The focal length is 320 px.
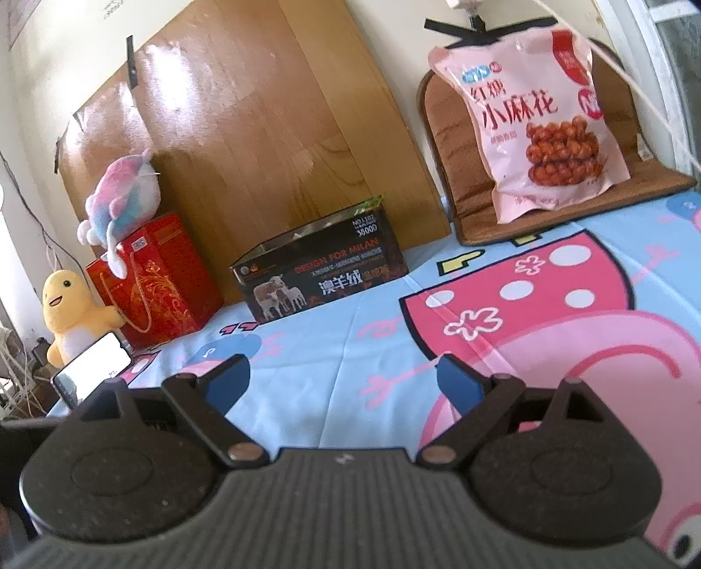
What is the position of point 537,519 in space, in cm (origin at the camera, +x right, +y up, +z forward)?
(3.1, -3.8, 3.3)

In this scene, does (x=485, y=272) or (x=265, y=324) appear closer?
(x=485, y=272)

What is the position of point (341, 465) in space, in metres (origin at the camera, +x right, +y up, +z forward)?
(0.000, -0.034, 0.052)

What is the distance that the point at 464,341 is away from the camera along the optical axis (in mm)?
204

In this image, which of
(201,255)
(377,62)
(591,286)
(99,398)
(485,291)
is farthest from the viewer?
(201,255)

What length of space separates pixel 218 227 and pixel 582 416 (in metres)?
0.552

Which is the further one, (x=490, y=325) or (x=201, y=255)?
(x=201, y=255)

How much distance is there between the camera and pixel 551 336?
0.167 m

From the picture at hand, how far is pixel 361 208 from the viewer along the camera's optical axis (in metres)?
0.426

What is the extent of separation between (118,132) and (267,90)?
1.089ft

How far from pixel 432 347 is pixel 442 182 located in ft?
0.969

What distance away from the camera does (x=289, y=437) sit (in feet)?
0.625

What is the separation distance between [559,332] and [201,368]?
13.64 inches

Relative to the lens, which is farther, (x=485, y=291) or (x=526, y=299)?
(x=485, y=291)

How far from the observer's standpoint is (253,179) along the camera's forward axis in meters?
0.476

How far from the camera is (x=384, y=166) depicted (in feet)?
1.444

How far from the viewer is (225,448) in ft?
0.188

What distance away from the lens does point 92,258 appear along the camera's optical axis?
63.1cm

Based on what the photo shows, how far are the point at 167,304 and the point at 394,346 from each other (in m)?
0.402

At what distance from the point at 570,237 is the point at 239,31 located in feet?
1.670

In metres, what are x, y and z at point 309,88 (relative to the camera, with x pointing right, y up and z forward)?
(-0.043, 0.263, 0.393)

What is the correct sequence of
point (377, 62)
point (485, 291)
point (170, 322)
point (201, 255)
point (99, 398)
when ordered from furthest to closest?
point (201, 255)
point (170, 322)
point (377, 62)
point (485, 291)
point (99, 398)

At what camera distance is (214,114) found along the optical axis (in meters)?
0.435
